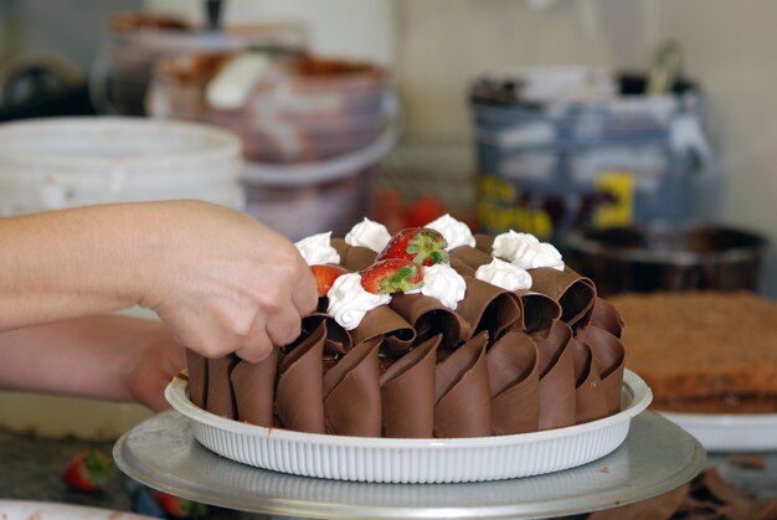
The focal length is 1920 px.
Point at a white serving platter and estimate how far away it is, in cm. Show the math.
Location: (415, 452)
Edge pixels: (202, 444), (619, 444)
Size in pixels = 619 - 202 = 417 px
Real size ~ 26.0 cm
Distance = focal length * real size / size in pixels = 1920 * 26.0 / 417 = 119.7 cm
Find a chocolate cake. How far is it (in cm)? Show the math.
Location: (433, 358)
Edge pixels: (191, 384), (619, 335)
Size in pixels = sqrt((619 - 191)**2 + (384 - 335)**2) = 431 px
Real size ~ 27.7 cm
Distance = focal length * real size / size in pixels = 1920 * 27.7 / 431 = 123.4 cm
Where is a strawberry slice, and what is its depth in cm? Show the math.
Location: (417, 246)
Edge pixels: (385, 247), (447, 246)
Size in pixels = sqrt((447 - 385)**2 + (247 - 246)**2) = 62 px
Real size ~ 4.2 cm
Distance = focal length * real size / size in pixels = 1920 * 4.2 / 62 = 130.1 cm
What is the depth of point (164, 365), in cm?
151.8
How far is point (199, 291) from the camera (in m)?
1.17
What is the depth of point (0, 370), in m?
1.55
